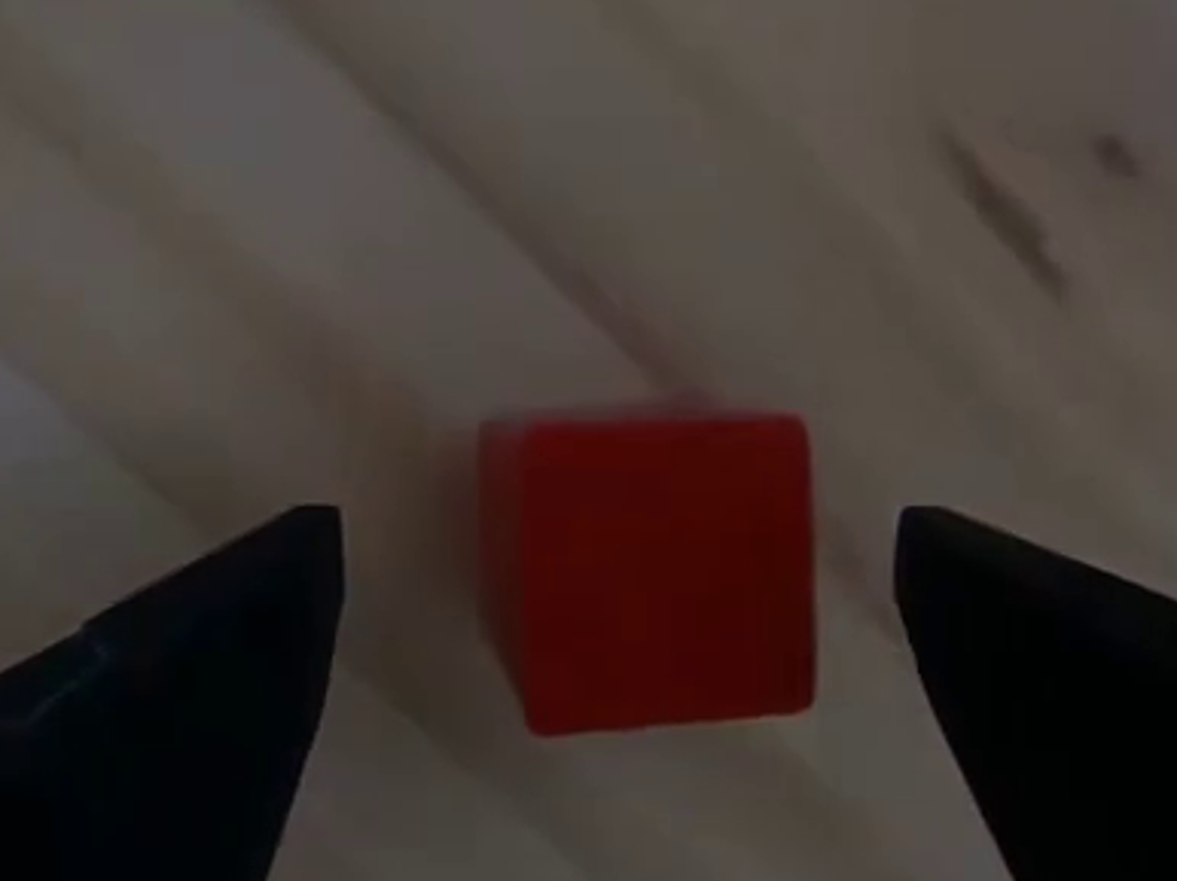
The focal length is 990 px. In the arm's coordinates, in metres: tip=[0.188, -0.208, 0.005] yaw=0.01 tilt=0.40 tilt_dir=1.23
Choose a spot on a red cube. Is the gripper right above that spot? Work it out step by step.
Red cube: at (651, 571)
Spot straight below the gripper: (629, 542)
Error right in the image ≈ -0.003 m
Error up in the image ≈ 0.000 m
Image right, in the arm's axes = (cos(yaw), sin(yaw)) = (cos(0.01), sin(0.01)) = (1.000, 0.010)
Image up, in the arm's axes = (-sin(yaw), cos(yaw)) = (-0.010, 1.000)
Move = error right × image right + error up × image up = -0.003 × (1.000, 0.010) + 0.000 × (-0.010, 1.000) = (-0.003, 0.000) m
Goal = tip + move = (0.188, -0.208) + (-0.003, 0.000) = (0.185, -0.208) m
Length of the move = √((-0.003)² + 0.000²) = 0.003 m
Lined up (within 0.02 m)? 0.003 < 0.02, so yes
